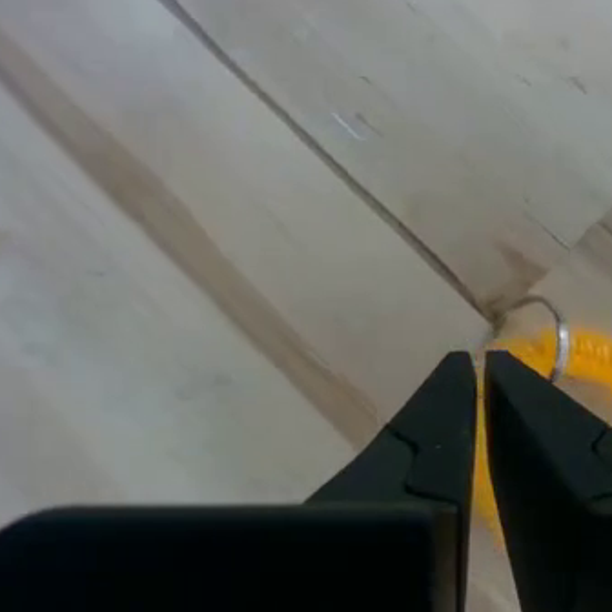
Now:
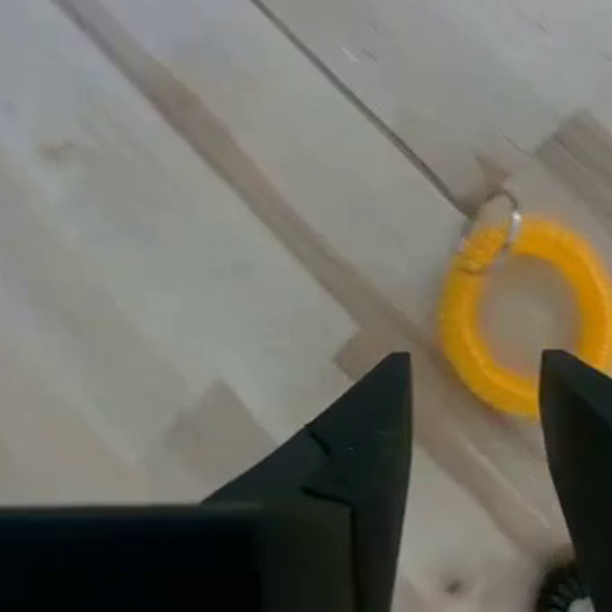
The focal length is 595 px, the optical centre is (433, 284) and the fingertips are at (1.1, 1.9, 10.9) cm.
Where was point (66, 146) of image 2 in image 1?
out of view
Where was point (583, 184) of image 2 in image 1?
out of view
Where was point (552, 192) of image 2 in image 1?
[598, 291]
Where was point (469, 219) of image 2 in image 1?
[493, 326]
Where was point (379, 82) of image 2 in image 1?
[380, 158]
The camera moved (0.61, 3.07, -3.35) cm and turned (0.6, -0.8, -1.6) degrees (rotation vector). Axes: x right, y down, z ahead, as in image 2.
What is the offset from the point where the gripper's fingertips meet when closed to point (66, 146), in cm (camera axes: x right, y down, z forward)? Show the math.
Same point in image 1: out of view, so can't triangulate
Depth ≈ 19.2 cm
Right of the camera ≈ -12.0 cm
Down from the camera ≈ -4.5 cm
From the fingertips = (right, down, depth) − fingertips = (-12.0, -4.5, 19.2) − (1.1, 1.9, 10.9) = (-13.1, -6.4, 8.3) cm
If I closed now, would that point be between the fingertips? no
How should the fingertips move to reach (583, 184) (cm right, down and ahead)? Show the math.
Same point in image 1: out of view, so can't triangulate
Depth ≈ 16.9 cm
Right of the camera = (x − centre x) × depth ÷ focal length = (583 − 433) × 16.9 ÷ 595 = 4.3 cm
Down from the camera = (y − centre y) × depth ÷ focal length = (184 − 284) × 16.9 ÷ 595 = -2.8 cm
From the fingertips = (right, down, depth) − fingertips = (4.3, -2.8, 16.9) − (1.1, 1.9, 10.9) = (3.2, -4.7, 6.0) cm
If I closed now, would that point be between the fingertips? no
